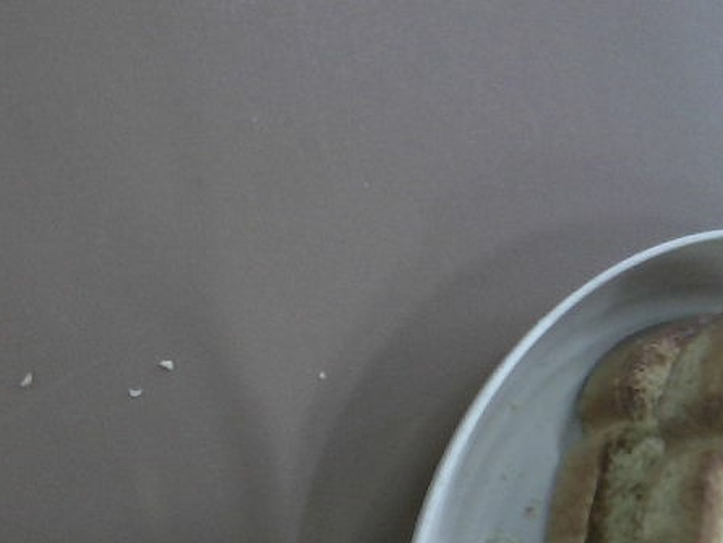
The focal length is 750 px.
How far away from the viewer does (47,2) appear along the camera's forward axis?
0.171 meters

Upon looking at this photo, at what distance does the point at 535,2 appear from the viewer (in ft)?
0.696

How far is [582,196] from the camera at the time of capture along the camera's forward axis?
20.7 cm

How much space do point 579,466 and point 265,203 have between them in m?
0.097

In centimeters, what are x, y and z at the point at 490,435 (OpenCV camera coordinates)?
(3.0, 3.9, 17.7)

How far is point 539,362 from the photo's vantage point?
7.18 inches

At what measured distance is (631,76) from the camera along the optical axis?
219 mm

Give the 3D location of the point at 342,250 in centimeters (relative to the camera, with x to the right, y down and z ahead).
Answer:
(-0.5, -0.5, 18.3)

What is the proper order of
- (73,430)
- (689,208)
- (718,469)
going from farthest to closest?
1. (689,208)
2. (73,430)
3. (718,469)

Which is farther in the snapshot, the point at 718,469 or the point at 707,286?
the point at 707,286

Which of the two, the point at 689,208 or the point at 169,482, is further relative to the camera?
the point at 689,208

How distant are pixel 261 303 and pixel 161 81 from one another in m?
0.056

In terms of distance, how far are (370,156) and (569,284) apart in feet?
0.208

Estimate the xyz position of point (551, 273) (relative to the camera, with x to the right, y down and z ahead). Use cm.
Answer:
(5.0, 0.1, 20.0)

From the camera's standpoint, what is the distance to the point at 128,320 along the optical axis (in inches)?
6.48

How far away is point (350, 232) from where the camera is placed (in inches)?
7.25

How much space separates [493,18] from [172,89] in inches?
3.49

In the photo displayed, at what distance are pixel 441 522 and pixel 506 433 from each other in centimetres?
2.7

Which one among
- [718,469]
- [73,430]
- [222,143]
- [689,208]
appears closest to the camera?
[718,469]

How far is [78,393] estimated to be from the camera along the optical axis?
159 mm

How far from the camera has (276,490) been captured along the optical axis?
0.552 feet

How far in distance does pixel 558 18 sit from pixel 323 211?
9.0 centimetres

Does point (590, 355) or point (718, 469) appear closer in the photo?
point (718, 469)
